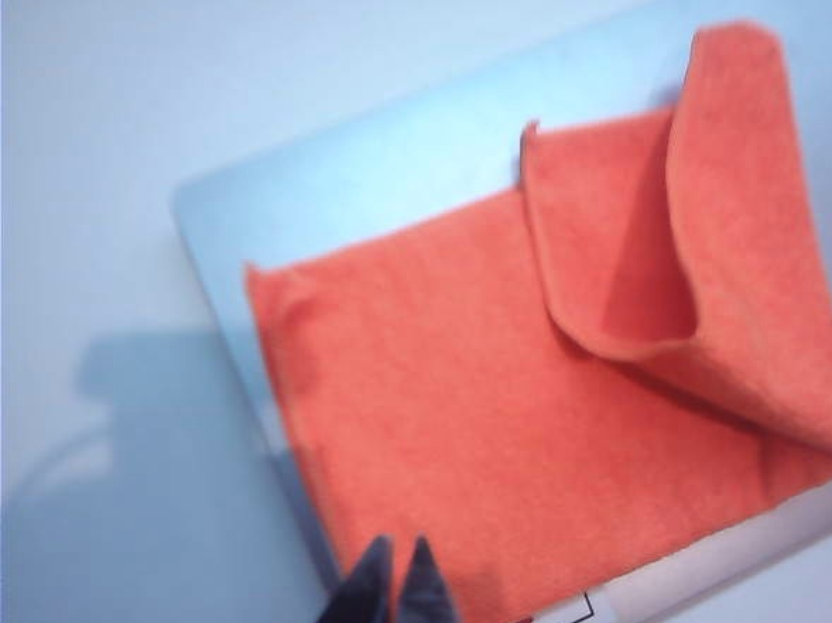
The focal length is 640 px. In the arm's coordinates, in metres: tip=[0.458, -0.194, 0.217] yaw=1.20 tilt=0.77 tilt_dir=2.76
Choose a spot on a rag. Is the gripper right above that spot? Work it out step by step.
Rag: at (565, 375)
Where the gripper would land: (428, 513)
Gap right in the picture: about 0.052 m
Gap up in the picture: about 0.052 m
Picture right, in the arm's axes = (cos(yaw), sin(yaw)) = (cos(1.20), sin(1.20)) = (0.362, 0.932)
Picture up, in the arm's axes = (-sin(yaw), cos(yaw)) = (-0.932, 0.362)
Move = gap right * picture right + gap up * picture up = 0.052 * (0.362, 0.932) + 0.052 * (-0.932, 0.362) = (-0.030, 0.067) m
Goal = tip + move = (0.458, -0.194) + (-0.030, 0.067) = (0.428, -0.127) m
Length of the move = sqrt((-0.030)^2 + 0.067^2) = 0.073 m
Lined up (within 0.02 m)? 0.073 >= 0.02, so no
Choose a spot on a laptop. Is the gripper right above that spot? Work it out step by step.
Laptop: at (355, 150)
Where the gripper would land: (428, 513)
Gap right in the picture: about -0.036 m
Gap up in the picture: about 0.144 m
Picture right, in the arm's axes = (cos(yaw), sin(yaw)) = (cos(1.20), sin(1.20)) = (0.362, 0.932)
Picture up, in the arm's axes = (-sin(yaw), cos(yaw)) = (-0.932, 0.362)
Move = gap right * picture right + gap up * picture up = -0.036 * (0.362, 0.932) + 0.144 * (-0.932, 0.362) = (-0.147, 0.019) m
Goal = tip + move = (0.458, -0.194) + (-0.147, 0.019) = (0.311, -0.175) m
Length of the move = sqrt((-0.147)^2 + 0.019^2) = 0.148 m
Lined up (within 0.02 m)? 0.148 >= 0.02, so no
